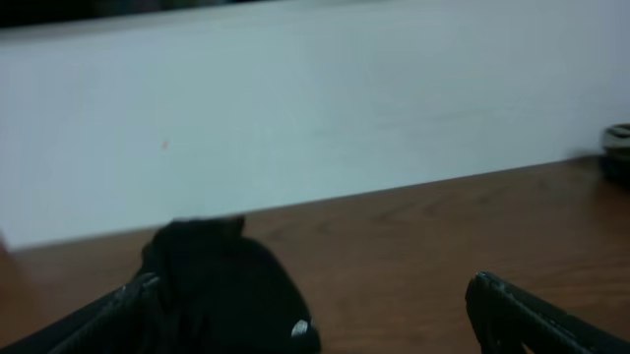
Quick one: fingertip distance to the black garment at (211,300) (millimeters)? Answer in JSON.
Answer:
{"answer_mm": 381}
